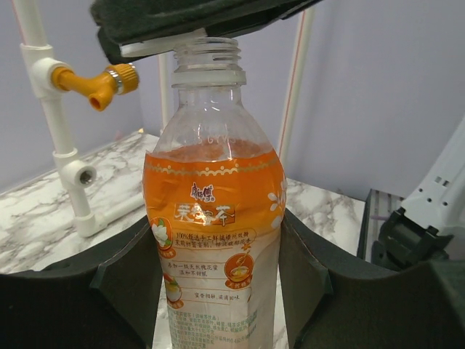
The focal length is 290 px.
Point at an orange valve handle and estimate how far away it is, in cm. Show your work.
Location: (118, 79)
Edge pixels: (60, 90), (138, 86)
Size in the image = √((138 − 60)² + (90 − 86)²) = 78 px
Physical size ≈ 9.4 cm
Distance from the camera = focal length × physical size ÷ size in the image = 290 × 9.4 ÷ 78 = 34.9 cm
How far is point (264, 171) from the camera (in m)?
0.11
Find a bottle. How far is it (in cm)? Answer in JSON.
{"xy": [215, 179], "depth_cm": 10.2}
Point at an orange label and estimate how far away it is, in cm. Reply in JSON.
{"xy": [215, 214], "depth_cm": 10.2}
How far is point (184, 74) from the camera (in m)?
0.11
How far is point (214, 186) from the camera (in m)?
0.10
